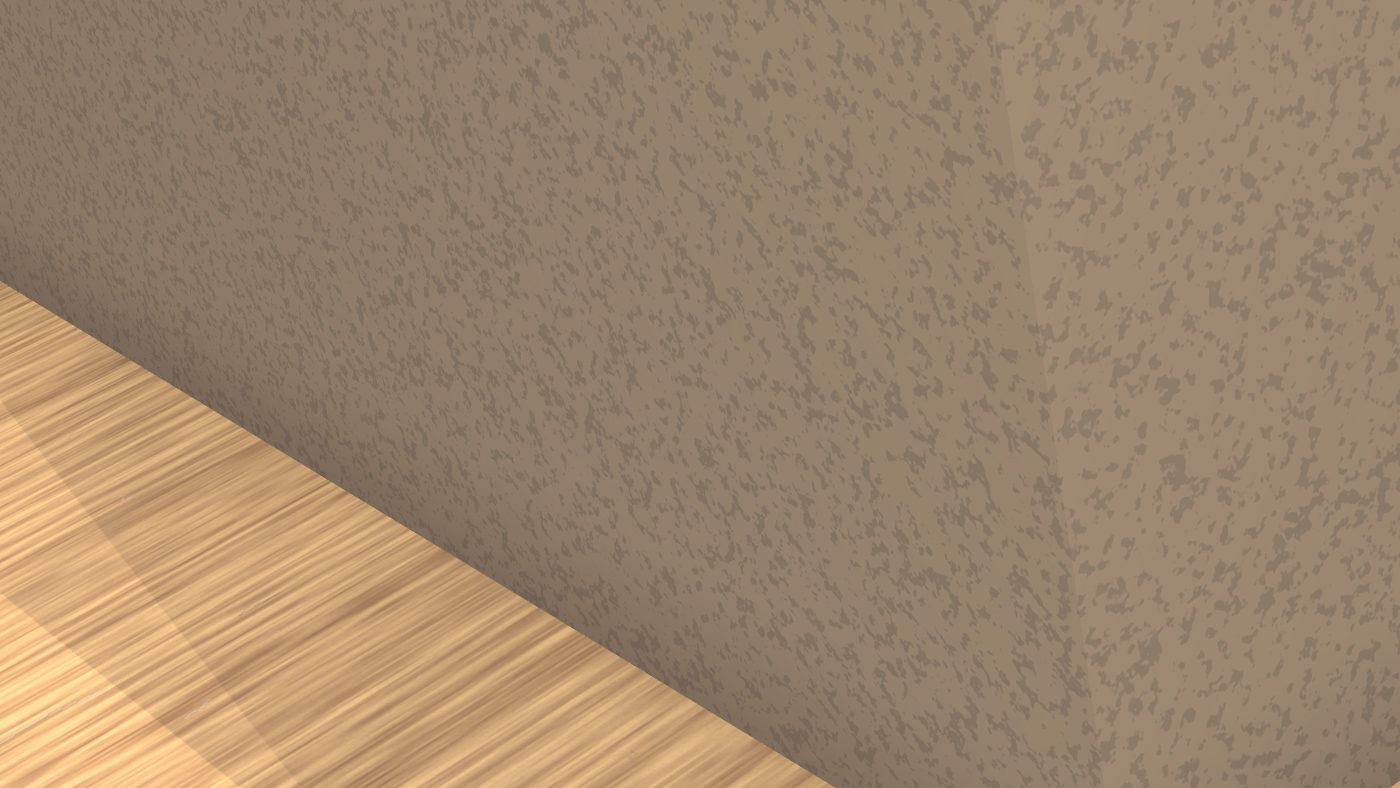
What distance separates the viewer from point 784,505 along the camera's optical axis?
0.505 metres

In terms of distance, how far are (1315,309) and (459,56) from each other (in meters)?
0.170

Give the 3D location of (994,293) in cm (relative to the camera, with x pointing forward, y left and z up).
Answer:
(42.6, -4.4, 1.5)

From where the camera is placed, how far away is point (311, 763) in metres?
0.577

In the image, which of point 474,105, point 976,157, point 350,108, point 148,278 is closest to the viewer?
point 976,157

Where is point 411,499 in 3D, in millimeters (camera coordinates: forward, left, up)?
(644, 64, -24)

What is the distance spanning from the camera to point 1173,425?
1.457 feet

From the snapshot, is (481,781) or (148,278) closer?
(481,781)

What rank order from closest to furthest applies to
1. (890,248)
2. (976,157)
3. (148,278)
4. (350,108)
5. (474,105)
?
(976,157), (890,248), (474,105), (350,108), (148,278)

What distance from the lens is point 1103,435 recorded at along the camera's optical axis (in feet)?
1.429

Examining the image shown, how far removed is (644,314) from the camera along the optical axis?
0.518 meters

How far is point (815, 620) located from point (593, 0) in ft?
0.383

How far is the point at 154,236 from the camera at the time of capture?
2.323ft

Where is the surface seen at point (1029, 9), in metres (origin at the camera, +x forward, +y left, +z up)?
(0.402, -0.046, 0.054)

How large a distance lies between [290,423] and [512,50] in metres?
0.192

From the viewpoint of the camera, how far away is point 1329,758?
1.612 ft

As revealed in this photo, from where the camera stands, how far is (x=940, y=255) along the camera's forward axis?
434mm

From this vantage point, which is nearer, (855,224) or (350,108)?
(855,224)

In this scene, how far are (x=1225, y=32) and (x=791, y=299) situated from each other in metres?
0.087

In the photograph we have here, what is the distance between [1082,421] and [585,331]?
0.135m

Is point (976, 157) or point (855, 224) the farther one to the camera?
point (855, 224)

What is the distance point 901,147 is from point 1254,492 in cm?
8.4

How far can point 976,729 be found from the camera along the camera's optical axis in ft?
1.586
